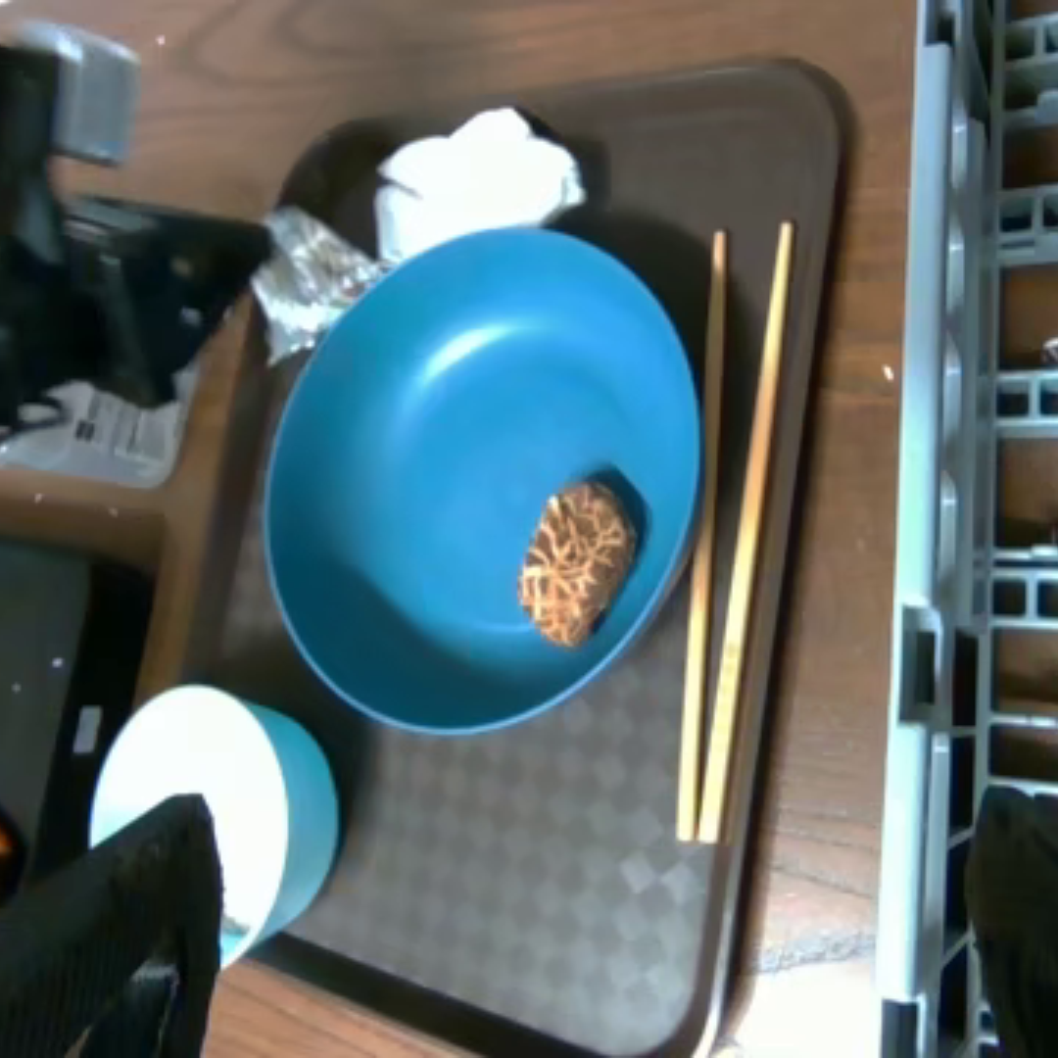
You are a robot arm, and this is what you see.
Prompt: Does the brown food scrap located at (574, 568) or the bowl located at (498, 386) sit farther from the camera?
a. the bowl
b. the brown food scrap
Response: a. the bowl

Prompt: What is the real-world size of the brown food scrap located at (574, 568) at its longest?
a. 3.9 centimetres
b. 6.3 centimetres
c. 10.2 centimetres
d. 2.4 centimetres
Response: b. 6.3 centimetres

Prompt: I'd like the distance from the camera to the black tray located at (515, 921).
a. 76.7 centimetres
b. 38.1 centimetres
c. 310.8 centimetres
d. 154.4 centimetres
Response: b. 38.1 centimetres

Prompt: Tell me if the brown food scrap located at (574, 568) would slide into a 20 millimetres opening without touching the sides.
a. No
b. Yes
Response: a. No

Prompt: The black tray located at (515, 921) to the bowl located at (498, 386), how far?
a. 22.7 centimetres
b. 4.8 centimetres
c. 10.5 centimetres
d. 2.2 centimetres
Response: a. 22.7 centimetres

